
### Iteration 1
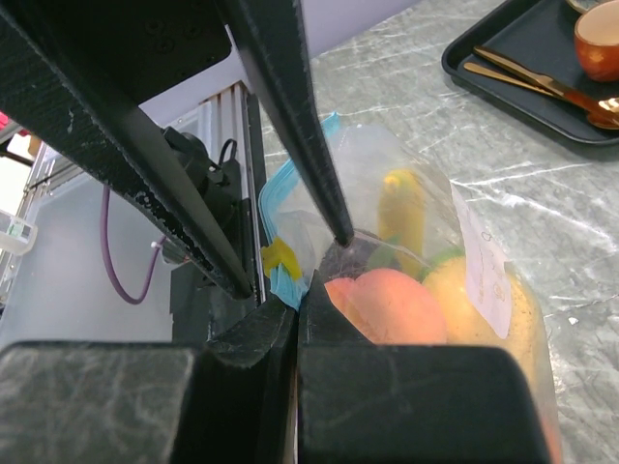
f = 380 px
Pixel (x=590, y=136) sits 35.9 cm from the camera.
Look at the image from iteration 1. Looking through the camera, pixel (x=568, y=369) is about 28.2 cm away.
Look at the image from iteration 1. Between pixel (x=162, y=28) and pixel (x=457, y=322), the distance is 17.1 cm.

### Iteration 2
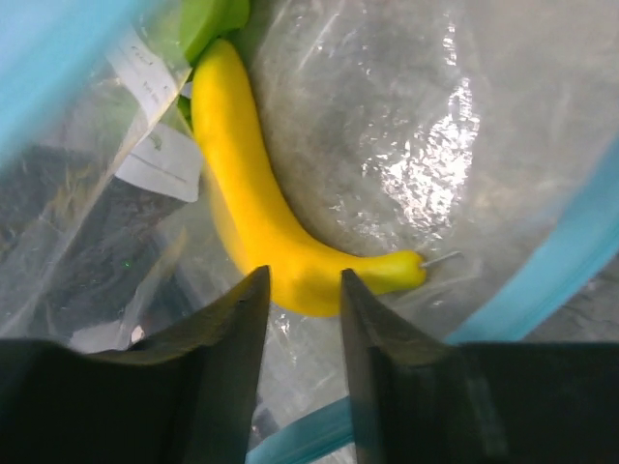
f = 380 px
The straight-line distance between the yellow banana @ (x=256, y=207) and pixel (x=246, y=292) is 7.1 cm.
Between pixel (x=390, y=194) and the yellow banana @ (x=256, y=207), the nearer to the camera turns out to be pixel (x=390, y=194).
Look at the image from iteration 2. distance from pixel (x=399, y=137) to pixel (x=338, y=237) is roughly 5.5 cm
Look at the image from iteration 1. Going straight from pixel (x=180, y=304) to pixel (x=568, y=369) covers 41.1 cm.
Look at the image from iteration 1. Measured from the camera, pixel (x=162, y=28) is 11.1 cm away.
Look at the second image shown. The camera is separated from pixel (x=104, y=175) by 16.9 cm.
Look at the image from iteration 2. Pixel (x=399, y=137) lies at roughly 14.9 cm from the camera.
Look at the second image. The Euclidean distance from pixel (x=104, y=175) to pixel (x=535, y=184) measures 17.1 cm.
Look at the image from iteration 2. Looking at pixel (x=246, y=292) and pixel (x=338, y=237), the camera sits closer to pixel (x=246, y=292).
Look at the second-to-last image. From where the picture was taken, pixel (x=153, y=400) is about 3.1 cm away.
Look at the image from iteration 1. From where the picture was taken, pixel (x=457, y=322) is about 18.5 cm away.
